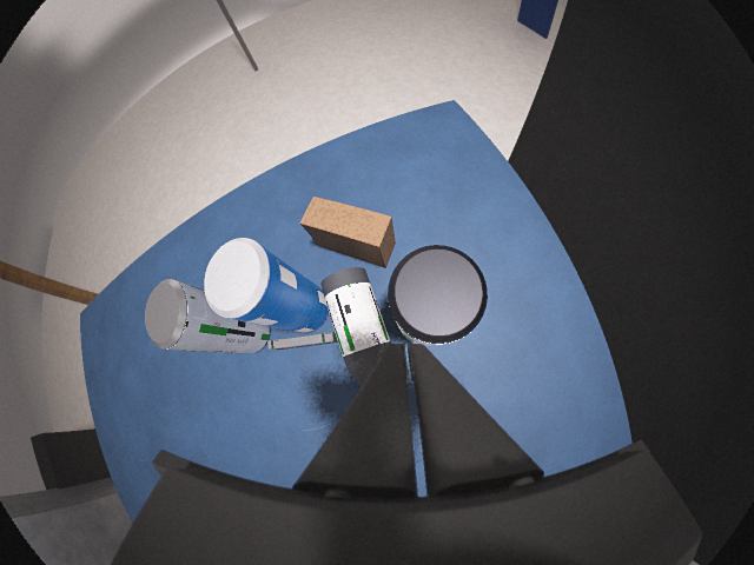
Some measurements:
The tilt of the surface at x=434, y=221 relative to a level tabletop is 0°.
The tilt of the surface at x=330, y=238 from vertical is 0°.
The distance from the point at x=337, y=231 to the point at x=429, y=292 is 0.122 m.
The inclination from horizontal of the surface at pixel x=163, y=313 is 0°.
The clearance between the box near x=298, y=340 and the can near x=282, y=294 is 0.005 m.
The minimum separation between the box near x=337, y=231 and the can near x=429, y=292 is 0.039 m.
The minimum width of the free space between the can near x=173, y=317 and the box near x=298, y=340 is 0.010 m.
